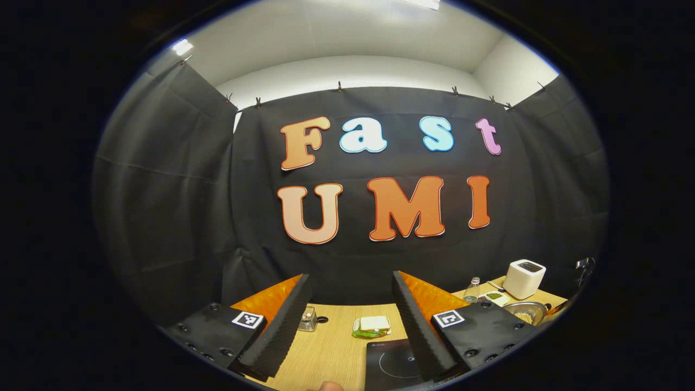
[INFO] distance camera to the point at <376, 155>: 32.3 in.
[INFO] the sandwich seen at <372, 325>–the point at <341, 158> distance: 33.0 in.
[INFO] the sandwich seen at <372, 325> depth: 17.4 in.
